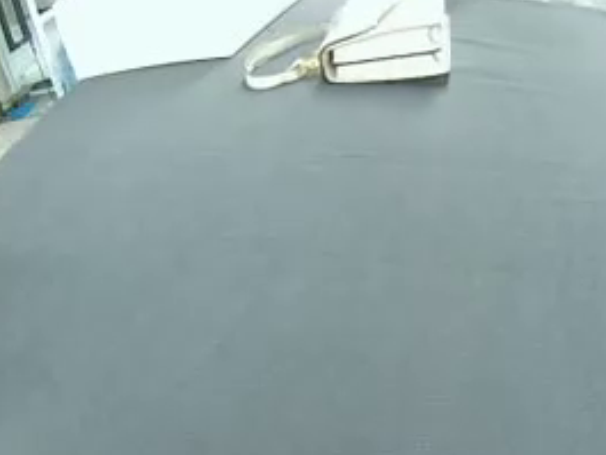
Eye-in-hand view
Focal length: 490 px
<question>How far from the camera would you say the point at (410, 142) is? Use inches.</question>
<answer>16.9 inches</answer>
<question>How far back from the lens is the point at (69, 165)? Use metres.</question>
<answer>0.526 metres</answer>
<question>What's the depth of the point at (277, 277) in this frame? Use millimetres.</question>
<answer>331 millimetres</answer>
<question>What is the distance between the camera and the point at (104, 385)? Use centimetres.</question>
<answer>29.2 centimetres</answer>
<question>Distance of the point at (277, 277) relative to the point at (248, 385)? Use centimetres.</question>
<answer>8.3 centimetres</answer>
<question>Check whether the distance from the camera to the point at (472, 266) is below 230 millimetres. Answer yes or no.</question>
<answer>no</answer>
